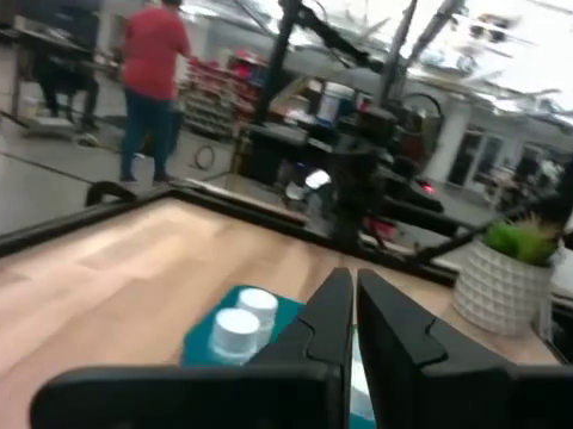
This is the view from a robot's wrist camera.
Prompt: What is the distance between the camera and point (34, 297)? Roughly is fine.
Response: 402 millimetres

Prompt: Tell me the distance between the camera and point (382, 339). Roughly is fine.
Response: 74 millimetres

Prompt: How far from the camera would you say point (437, 324) is? Roughly is fine.
Response: 69 millimetres

